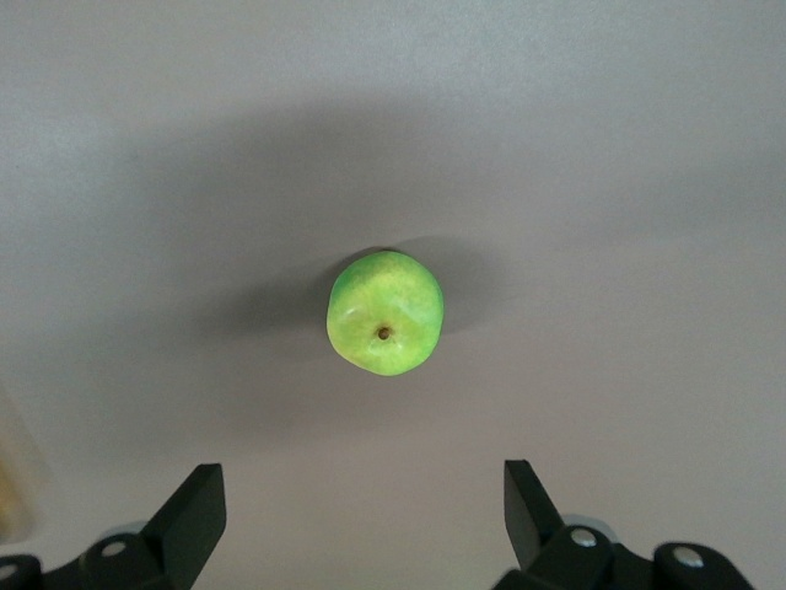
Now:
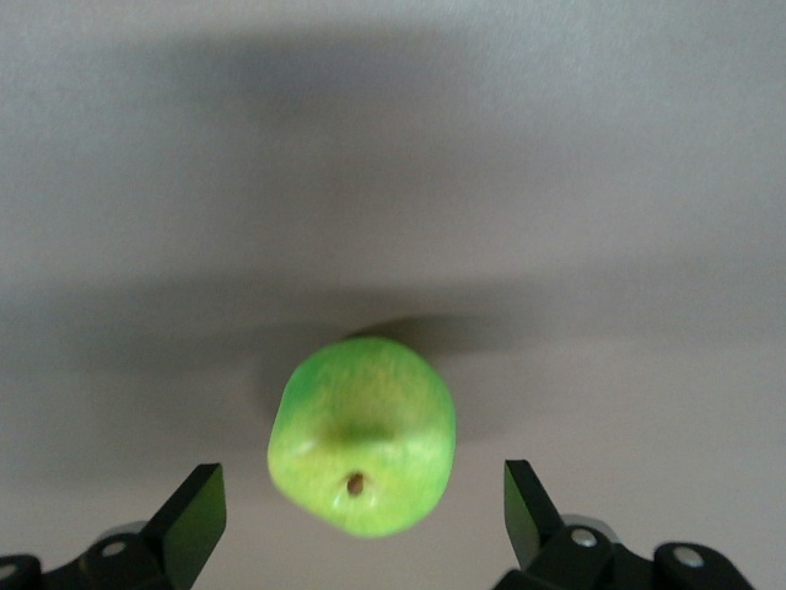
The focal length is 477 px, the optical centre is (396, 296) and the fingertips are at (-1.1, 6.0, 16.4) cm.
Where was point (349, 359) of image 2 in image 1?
[370, 261]
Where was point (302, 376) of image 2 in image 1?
[343, 275]
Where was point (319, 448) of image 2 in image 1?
[359, 310]
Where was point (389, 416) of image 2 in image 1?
[400, 287]
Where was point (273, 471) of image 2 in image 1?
[330, 330]
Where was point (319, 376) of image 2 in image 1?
[353, 272]
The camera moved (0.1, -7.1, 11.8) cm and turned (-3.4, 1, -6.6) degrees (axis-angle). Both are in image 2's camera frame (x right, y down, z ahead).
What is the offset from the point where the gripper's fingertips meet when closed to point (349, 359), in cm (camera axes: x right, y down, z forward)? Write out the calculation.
Match in image 1: (370, 261)
Lens distortion: small
Without the rotation = (370, 261) rotated by (3.4, -1, 6.6) degrees = (367, 229)
Parallax in y = 229 − 359 = -130 px
Pixels from centre = 229 − 296 = -67 px
Depth = (focal length × move down − pixels from centre × move ahead) / parallax = (477 × (-7.1) − (-67) × 11.8) / (-130) = (-3386.7 − (-790.6)) / (-130) = -2596.1 / (-130) = 20.0 cm
Right of the camera = (x − centre x) × depth / focal length = (349 − 396) × 20.0 / 477 = -2.0 cm
Down from the camera = (y − centre y) × depth / focal length = (359 − 296) × 20.0 / 477 = 2.6 cm
Offset = (right, down, depth) − fingertips = (-2.0, 2.6, 20.0) − (-1.1, 6.0, 16.4) = (-0.9, -3.4, 3.6) cm
Would the fingertips close on that exact spot? no
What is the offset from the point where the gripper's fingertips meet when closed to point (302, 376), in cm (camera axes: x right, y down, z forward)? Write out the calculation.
Match in image 1: (343, 275)
Lens distortion: small
Without the rotation = (343, 275) rotated by (3.4, -1, 6.6) degrees = (339, 240)
Parallax in y = 240 − 376 = -136 px
Pixels from centre = 240 − 296 = -56 px
Depth = (focal length × move down − pixels from centre × move ahead) / parallax = (477 × (-7.1) − (-56) × 11.8) / (-136) = (-3386.7 − (-660.8)) / (-136) = -2725.9 / (-136) = 20.0 cm
Right of the camera = (x − centre x) × depth / focal length = (302 − 396) × 20.0 / 477 = -3.9 cm
Down from the camera = (y − centre y) × depth / focal length = (376 − 296) × 20.0 / 477 = 3.4 cm
Offset = (right, down, depth) − fingertips = (-3.9, 3.4, 20.0) − (-1.1, 6.0, 16.4) = (-2.8, -2.6, 3.6) cm
Would the fingertips close on that exact spot? no
